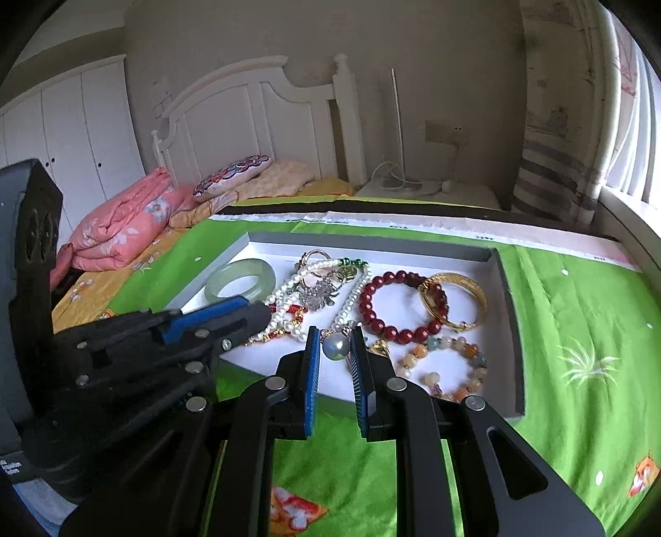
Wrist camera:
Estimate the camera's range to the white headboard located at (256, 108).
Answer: That's 99.0cm.
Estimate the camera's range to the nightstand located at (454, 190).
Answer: That's 80.7cm.
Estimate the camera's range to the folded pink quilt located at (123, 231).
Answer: That's 77.6cm.
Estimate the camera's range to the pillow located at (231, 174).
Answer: That's 88.7cm.
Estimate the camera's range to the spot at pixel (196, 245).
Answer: That's 38.5cm.
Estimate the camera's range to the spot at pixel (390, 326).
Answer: That's 18.2cm.
